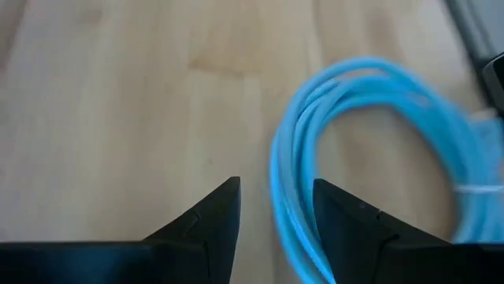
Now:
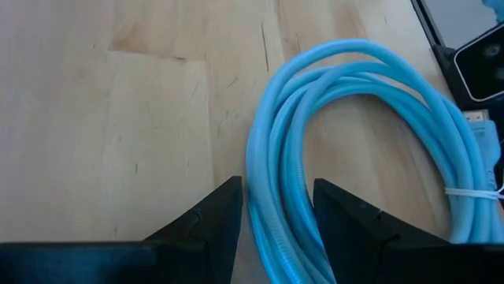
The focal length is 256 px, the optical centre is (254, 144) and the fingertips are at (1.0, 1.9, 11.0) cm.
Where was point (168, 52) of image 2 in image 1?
[230, 68]
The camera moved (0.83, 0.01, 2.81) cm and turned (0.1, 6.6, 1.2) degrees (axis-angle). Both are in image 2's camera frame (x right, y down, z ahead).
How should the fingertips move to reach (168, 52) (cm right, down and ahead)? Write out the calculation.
In image 1: (230, 68)
Lens distortion: small
Corrected for the turn = (230, 68) rotated by (-0.1, -6.6, -1.2) degrees = (198, 68)
Disparity in x = 198 − 168 = 30 px
Pixels from centre = 198 − 254 = -56 px
Depth = (focal length × move right − pixels from centre × move ahead) / disparity = (256 × 0.83 − (-56) × 2.81) / 30 = (212.48 − (-157.36)) / 30 = 369.84 / 30 = 12.3 cm
Right of the camera = (x − centre x) × depth / focal length = (168 − 254) × 12.3 / 256 = -4.1 cm
Down from the camera = (y − centre y) × depth / focal length = (52 − 144) × 12.3 / 256 = -4.4 cm
From the fingertips = (right, down, depth) − fingertips = (-4.1, -4.4, 12.3) − (1.0, 1.9, 11.0) = (-5.1, -6.3, 1.3) cm
Between the fingers? no
